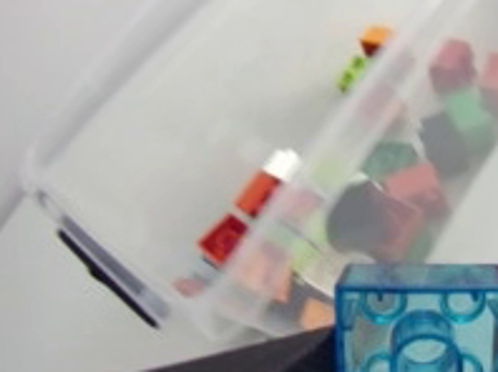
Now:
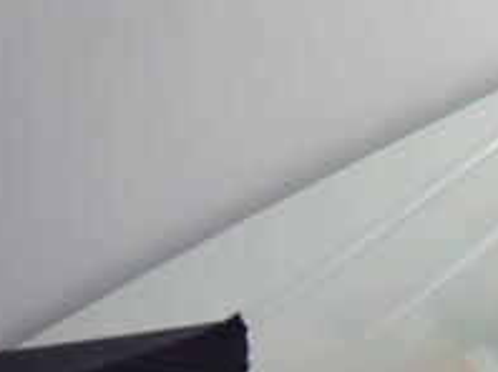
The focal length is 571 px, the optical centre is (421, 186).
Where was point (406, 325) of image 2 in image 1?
[153, 104]
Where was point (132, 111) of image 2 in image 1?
out of view
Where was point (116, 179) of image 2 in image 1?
out of view
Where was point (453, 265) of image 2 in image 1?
[176, 54]
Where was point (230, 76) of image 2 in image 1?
out of view
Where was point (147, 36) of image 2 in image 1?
out of view
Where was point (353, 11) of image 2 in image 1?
out of view
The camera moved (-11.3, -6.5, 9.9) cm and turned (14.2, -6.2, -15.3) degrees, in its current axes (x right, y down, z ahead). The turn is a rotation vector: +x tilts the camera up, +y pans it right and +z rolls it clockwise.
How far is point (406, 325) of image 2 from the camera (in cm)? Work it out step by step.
In image 1: (153, 104)
Lens distortion: too large to triangulate
Estimated depth ≈ 24.0 cm
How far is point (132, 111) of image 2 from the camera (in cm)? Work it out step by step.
In image 1: out of view, so can't triangulate
Estimated depth ≈ 41.8 cm
